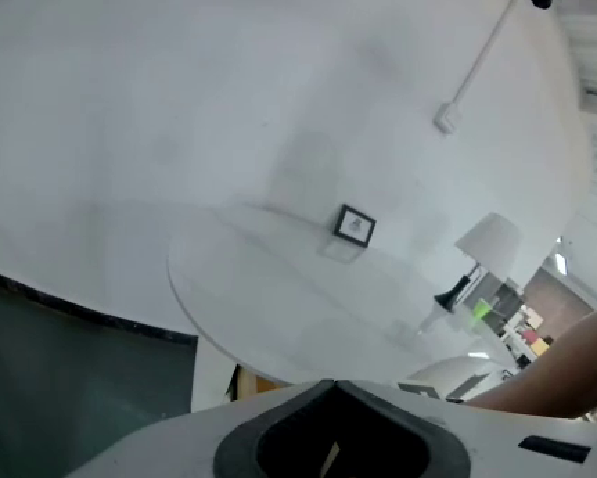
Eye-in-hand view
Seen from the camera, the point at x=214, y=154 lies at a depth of 24 in.
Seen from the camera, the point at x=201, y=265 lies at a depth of 11 in.
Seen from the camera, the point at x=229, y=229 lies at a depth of 17 in.
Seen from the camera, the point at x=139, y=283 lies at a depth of 28 in.
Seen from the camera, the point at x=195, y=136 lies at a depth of 23 in.
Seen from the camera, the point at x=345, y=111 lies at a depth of 24 in.
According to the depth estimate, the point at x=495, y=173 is 30 in from the camera.
